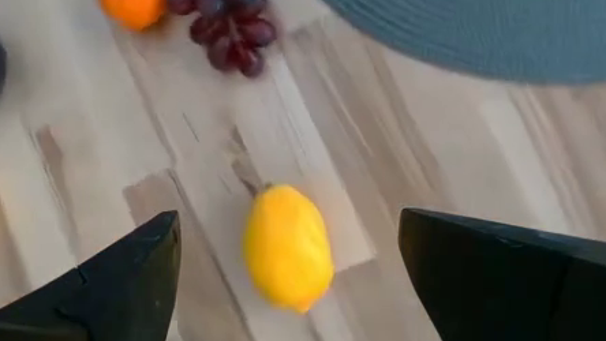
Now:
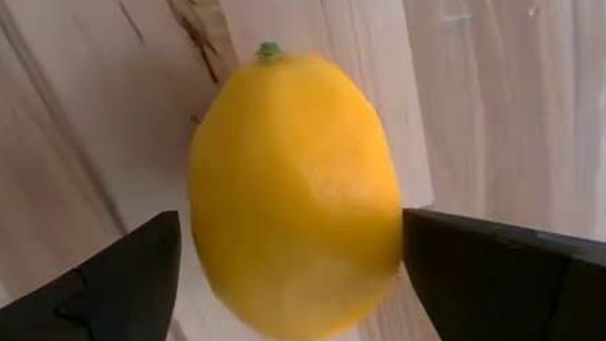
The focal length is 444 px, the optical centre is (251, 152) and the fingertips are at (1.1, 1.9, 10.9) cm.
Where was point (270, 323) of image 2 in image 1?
[277, 295]
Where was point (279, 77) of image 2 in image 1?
[268, 192]
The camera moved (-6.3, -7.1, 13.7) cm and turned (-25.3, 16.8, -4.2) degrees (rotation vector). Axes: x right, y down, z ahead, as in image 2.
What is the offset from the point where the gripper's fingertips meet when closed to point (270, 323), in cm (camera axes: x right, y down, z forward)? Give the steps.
Same point in image 1: (277, 295)
Lens distortion: small
Corrected for the turn = (277, 295) rotated by (25.3, -16.8, 4.2) degrees = (141, 90)
Disparity in y = 90 - 323 = -233 px
Pixels from centre = 90 - 152 = -62 px
Depth = (focal length * move down - pixels from centre * move ahead) / disparity = (444 * (-7.1) - (-62) * 13.7) / (-233) = (-3152.4 - (-849.4)) / (-233) = -2303 / (-233) = 9.9 cm
Right of the camera = (x - centre x) * depth / focal length = (270 - 251) * 9.9 / 444 = 0.4 cm
Down from the camera = (y - centre y) * depth / focal length = (323 - 152) * 9.9 / 444 = 3.8 cm
From the fingertips = (right, down, depth) - fingertips = (0.4, 3.8, 9.9) - (1.1, 1.9, 10.9) = (-0.7, 1.9, -1.0) cm
Between the fingers? maybe
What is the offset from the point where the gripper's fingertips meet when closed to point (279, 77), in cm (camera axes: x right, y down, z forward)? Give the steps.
Same point in image 1: (268, 192)
Lens distortion: small
Corrected for the turn = (268, 192) rotated by (25.3, -16.8, 4.2) degrees = (135, -18)
Disparity in x = 135 - 279 = -144 px
Pixels from centre = 135 - 251 = -116 px
Depth = (focal length * move right - pixels from centre * move ahead) / disparity = (444 * (-6.3) - (-116) * 13.7) / (-144) = (-2797.2 - (-1589.2)) / (-144) = -1208 / (-144) = 8.4 cm
Right of the camera = (x - centre x) * depth / focal length = (279 - 251) * 8.4 / 444 = 0.5 cm
Down from the camera = (y - centre y) * depth / focal length = (77 - 152) * 8.4 / 444 = -1.4 cm
From the fingertips = (right, down, depth) - fingertips = (0.5, -1.4, 8.4) - (1.1, 1.9, 10.9) = (-0.6, -3.3, -2.5) cm
Between the fingers? no
